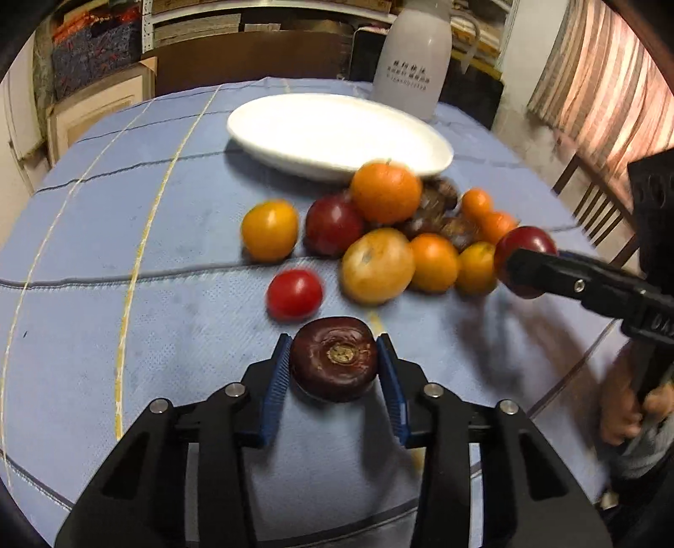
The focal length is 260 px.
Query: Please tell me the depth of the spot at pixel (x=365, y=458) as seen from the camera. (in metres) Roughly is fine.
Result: 0.10 metres.
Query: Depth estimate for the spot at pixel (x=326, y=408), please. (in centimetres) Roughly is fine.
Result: Roughly 12 centimetres from the viewpoint.
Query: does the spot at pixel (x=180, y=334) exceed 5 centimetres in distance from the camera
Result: yes
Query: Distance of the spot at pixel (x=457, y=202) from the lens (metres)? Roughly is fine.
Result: Estimated at 0.23 metres.
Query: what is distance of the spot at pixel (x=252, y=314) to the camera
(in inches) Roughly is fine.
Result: About 6 inches.
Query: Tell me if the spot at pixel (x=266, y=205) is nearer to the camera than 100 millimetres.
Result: no
